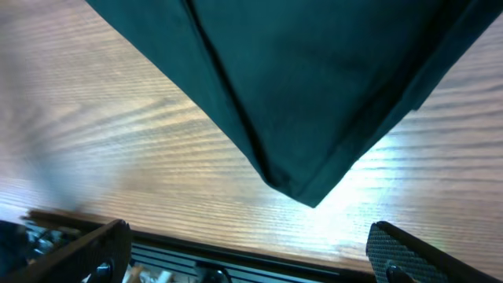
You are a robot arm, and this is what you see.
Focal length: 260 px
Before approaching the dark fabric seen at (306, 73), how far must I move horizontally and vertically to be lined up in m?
The alignment correction needed for the dark fabric seen at (306, 73) in the gripper frame is 0.038 meters to the right and 0.042 meters up.
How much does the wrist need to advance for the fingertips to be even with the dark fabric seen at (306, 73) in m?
The dark fabric seen at (306, 73) lies ahead of the gripper tips, along the gripper axis, by 0.100 meters.
